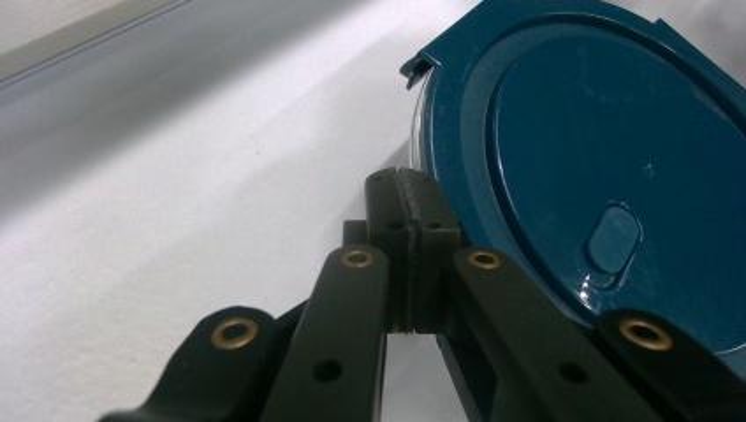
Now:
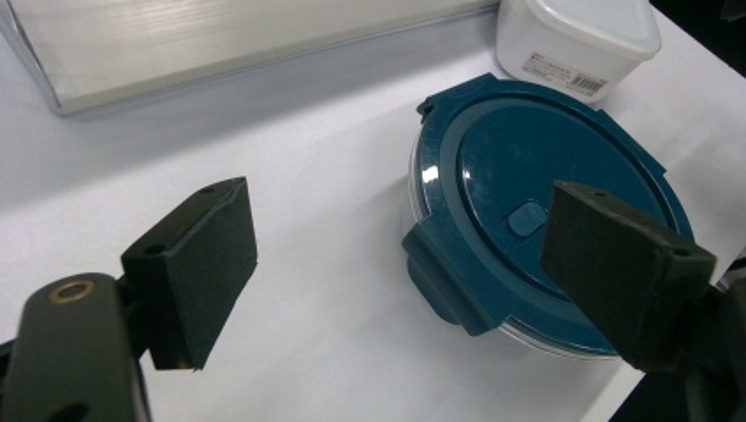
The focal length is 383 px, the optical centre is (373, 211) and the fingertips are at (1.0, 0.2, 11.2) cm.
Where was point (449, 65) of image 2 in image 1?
out of view
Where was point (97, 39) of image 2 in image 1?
out of view
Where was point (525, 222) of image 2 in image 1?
[612, 247]
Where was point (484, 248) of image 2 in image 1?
[560, 303]
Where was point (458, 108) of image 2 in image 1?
[473, 57]
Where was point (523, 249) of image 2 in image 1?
[621, 298]
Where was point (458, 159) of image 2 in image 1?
[488, 142]
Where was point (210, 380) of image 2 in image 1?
out of view
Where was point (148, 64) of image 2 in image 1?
out of view
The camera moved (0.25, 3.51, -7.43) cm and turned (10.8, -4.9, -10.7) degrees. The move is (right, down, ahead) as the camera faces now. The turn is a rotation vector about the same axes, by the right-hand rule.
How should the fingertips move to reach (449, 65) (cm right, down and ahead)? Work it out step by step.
Match in image 1: out of view, so can't triangulate
Depth ~ 32.0 cm
Right of the camera = (x - centre x) * depth / focal length = (449 - 373) * 32.0 / 383 = 6.3 cm
Down from the camera = (y - centre y) * depth / focal length = (65 - 211) * 32.0 / 383 = -12.2 cm
Offset = (right, down, depth) - fingertips = (6.3, -12.2, 32.0) - (1.0, 0.2, 11.2) = (5.3, -12.4, 20.8) cm
Between the fingers? no
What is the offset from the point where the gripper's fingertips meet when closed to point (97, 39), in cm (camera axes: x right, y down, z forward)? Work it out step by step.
Match in image 1: out of view, so can't triangulate
Depth ~ 22.1 cm
Right of the camera ~ -16.1 cm
Down from the camera ~ -10.0 cm
Offset = (right, down, depth) - fingertips = (-16.1, -10.0, 22.1) - (1.0, 0.2, 11.2) = (-17.1, -10.2, 10.9) cm
Between the fingers? no
